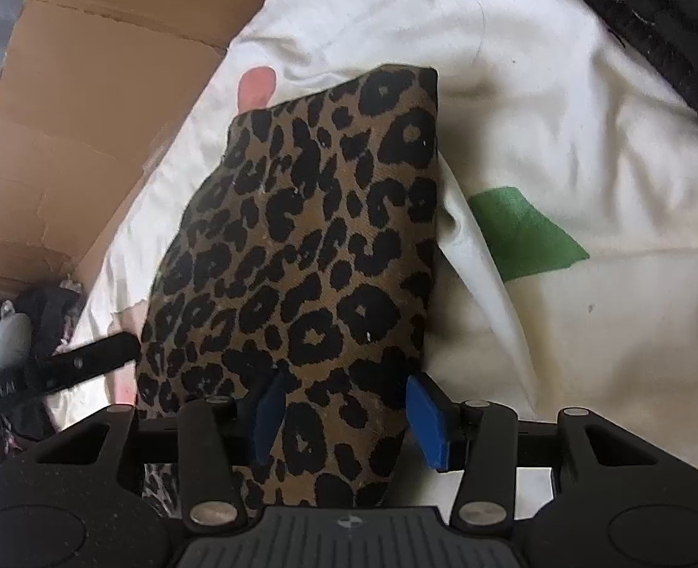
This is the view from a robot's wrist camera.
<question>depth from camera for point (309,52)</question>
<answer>roughly 26.4 cm</answer>
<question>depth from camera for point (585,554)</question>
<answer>roughly 4.5 cm</answer>
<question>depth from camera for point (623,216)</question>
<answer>roughly 13.1 cm</answer>
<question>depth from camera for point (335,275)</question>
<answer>roughly 18.7 cm</answer>
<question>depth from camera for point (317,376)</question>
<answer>roughly 18.3 cm</answer>
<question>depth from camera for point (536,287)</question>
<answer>roughly 14.9 cm</answer>
